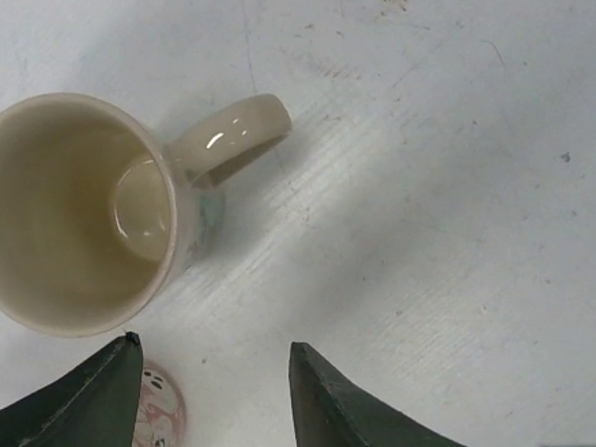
(1) What is the lateral distance, with direction, from the gripper tips to the cream mug located at (x=63, y=209)? [millimetres]
Solution: 82 mm to the left
